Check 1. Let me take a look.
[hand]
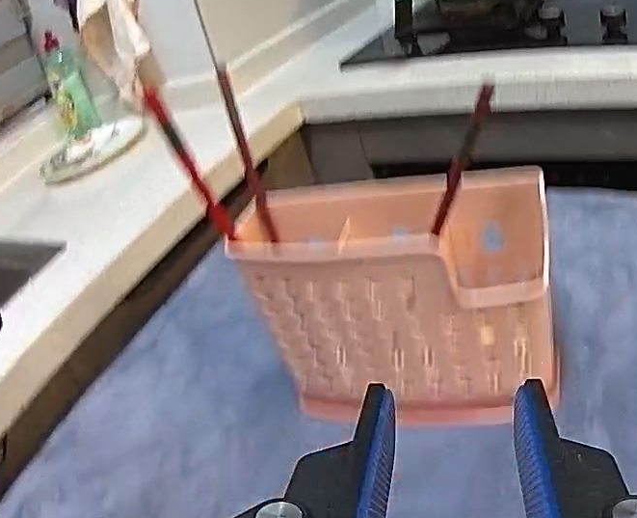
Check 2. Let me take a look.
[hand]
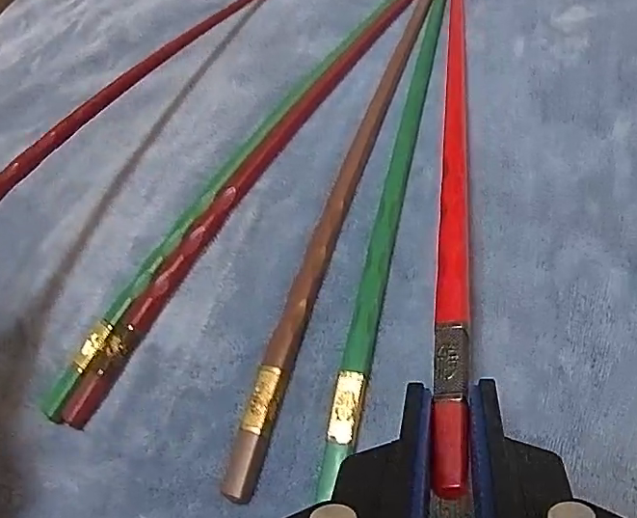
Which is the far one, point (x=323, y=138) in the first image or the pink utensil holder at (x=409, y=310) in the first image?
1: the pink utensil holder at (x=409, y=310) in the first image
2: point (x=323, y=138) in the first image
2
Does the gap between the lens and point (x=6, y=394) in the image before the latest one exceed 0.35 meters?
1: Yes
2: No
1
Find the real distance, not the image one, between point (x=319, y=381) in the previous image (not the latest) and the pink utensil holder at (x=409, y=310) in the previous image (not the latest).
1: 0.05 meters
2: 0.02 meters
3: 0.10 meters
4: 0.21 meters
3
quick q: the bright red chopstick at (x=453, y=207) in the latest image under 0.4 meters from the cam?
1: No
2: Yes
2
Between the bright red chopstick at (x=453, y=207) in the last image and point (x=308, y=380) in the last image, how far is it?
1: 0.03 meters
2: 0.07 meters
2
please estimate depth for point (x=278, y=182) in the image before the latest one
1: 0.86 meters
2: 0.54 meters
1
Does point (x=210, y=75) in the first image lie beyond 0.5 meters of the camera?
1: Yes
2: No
1
